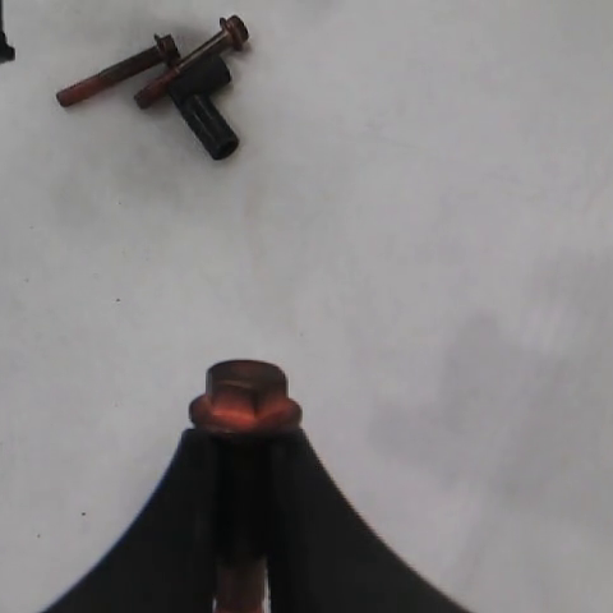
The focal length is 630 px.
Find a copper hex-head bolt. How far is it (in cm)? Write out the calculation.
Pixel: (247, 401)
Endpoints: (245, 360), (245, 433)
Apparent span = 433 − 360 = 73 px
True span ≈ 1.3 cm
Distance from the camera = focal length × true span / apparent span = 630 × 1.3 / 73 = 11.2 cm
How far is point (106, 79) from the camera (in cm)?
36.4
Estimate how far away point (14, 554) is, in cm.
30.8
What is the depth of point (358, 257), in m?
0.332
